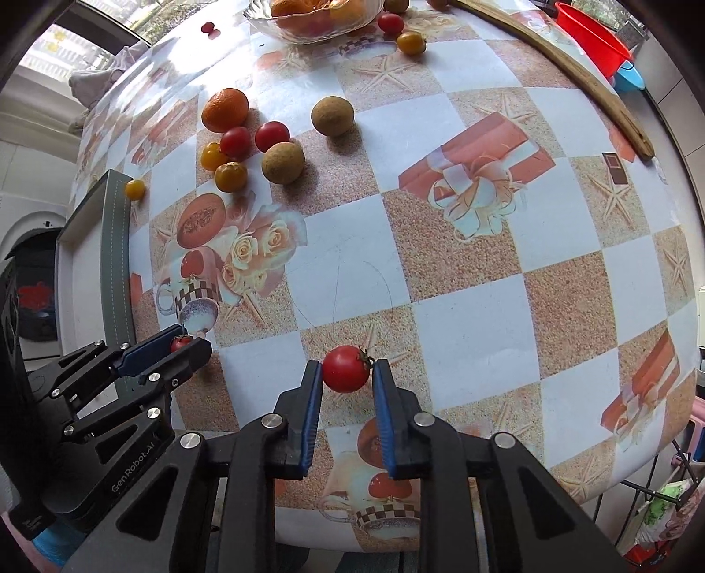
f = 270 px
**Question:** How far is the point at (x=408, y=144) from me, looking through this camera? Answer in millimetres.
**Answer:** about 139 millimetres

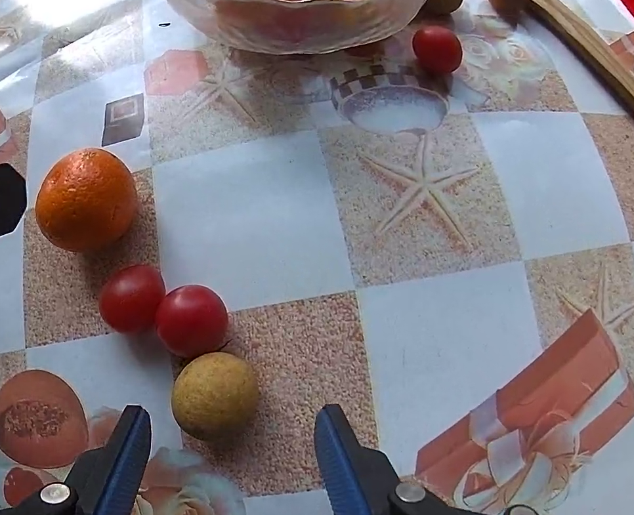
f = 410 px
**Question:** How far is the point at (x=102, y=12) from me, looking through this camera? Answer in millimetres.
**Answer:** about 179 millimetres

